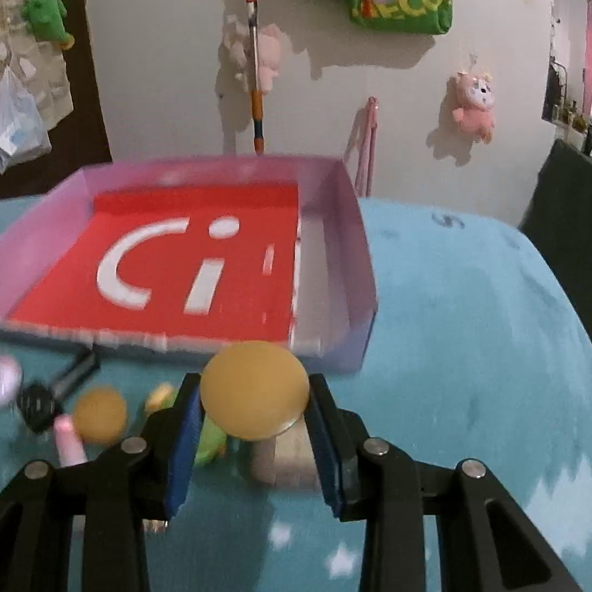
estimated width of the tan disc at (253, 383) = 0.036m
